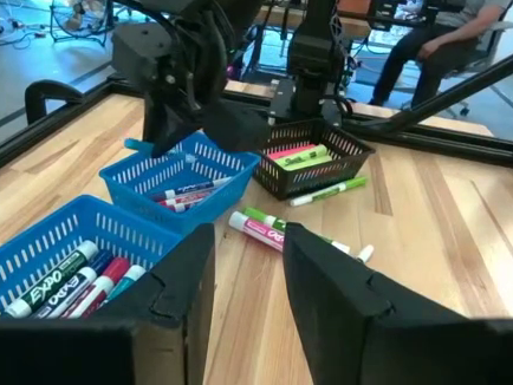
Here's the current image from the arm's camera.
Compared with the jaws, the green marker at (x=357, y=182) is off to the right.
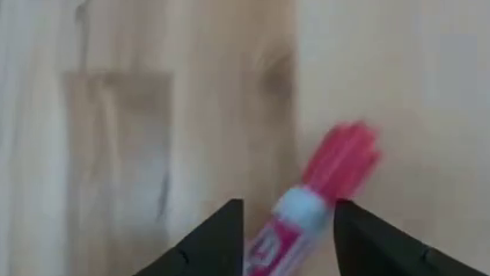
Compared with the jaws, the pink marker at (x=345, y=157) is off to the right.
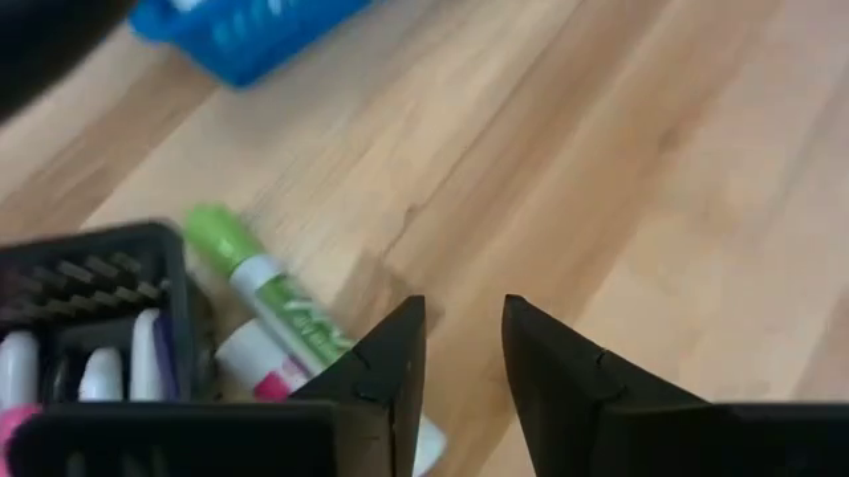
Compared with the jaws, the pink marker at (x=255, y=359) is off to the left.
